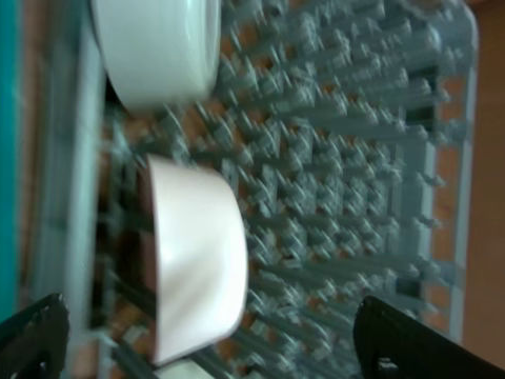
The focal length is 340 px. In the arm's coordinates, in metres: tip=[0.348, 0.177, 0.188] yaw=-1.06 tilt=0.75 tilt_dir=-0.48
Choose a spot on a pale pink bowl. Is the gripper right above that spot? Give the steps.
Pale pink bowl: pixel (192, 258)
Spot straight below the gripper: (96, 252)
Gap right in the image ≈ 0.034 m
Gap up in the image ≈ -0.002 m
Image right, in the arm's axes = (cos(yaw), sin(yaw)) = (cos(-1.06), sin(-1.06)) = (0.489, -0.872)
Image up, in the arm's axes = (-sin(yaw), cos(yaw)) = (0.872, 0.489)
Move = gap right × image right + gap up × image up = 0.034 × (0.489, -0.872) + (-0.002) × (0.872, 0.489) = (0.015, -0.031) m
Goal = tip + move = (0.348, 0.177) + (0.015, -0.031) = (0.363, 0.146) m
Distance to move = √(0.015² + (-0.031)²) = 0.034 m
Lined up (within 0.02 m)? 0.034 ≥ 0.02, so no
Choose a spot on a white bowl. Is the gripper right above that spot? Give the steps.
White bowl: pixel (157, 47)
Spot straight below the gripper: (96, 252)
Gap right in the image ≈ 0.024 m
Gap up in the image ≈ 0.099 m
Image right, in the arm's axes = (cos(yaw), sin(yaw)) = (cos(-1.06), sin(-1.06)) = (0.489, -0.872)
Image up, in the arm's axes = (-sin(yaw), cos(yaw)) = (0.872, 0.489)
Move = gap right × image right + gap up × image up = 0.024 × (0.489, -0.872) + 0.099 × (0.872, 0.489) = (0.098, 0.027) m
Goal = tip + move = (0.348, 0.177) + (0.098, 0.027) = (0.446, 0.204) m
Distance to move = √(0.098² + 0.027²) = 0.102 m
Lined up (within 0.02 m)? 0.102 ≥ 0.02, so no
